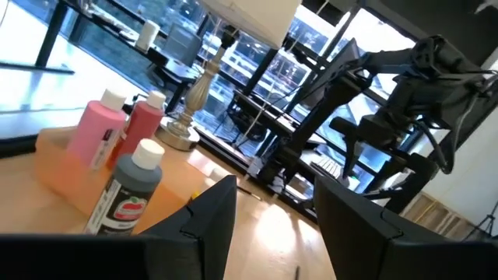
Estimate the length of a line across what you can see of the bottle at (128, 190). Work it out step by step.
True size ≈ 4.5 cm
Edge pixels: (108, 181), (148, 200)
Size in the image = √((148 − 108)² + (200 − 181)²) = 44 px
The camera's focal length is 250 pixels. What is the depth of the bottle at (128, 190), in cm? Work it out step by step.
Distance = focal length × true size / size in the image = 250 × 4.5 / 44 = 25.6 cm
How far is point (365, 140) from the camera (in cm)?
43.9
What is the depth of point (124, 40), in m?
1.94
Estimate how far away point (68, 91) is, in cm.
247.4
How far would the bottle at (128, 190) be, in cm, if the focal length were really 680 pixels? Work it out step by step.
Distance = focal length × true size / size in the image = 680 × 4.5 / 44 = 69.5 cm
